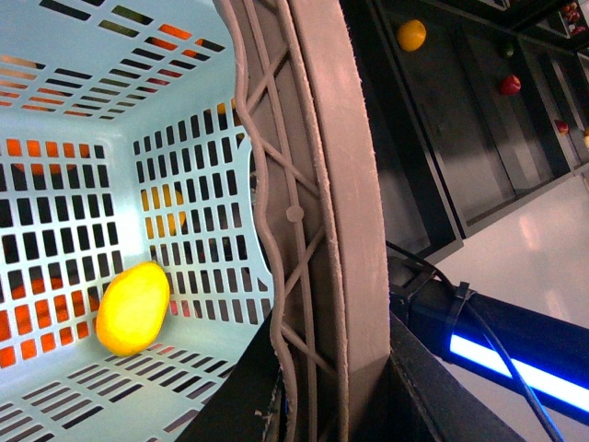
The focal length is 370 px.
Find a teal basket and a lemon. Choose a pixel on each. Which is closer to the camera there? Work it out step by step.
Teal basket: pixel (121, 147), depth ≈ 33.9 cm
Lemon: pixel (133, 306), depth ≈ 30.7 cm
Compare the depths: 30.7 < 33.9
Closer to the camera: lemon
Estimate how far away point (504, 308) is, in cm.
28.0
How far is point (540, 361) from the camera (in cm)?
24.6
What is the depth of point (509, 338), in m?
0.26
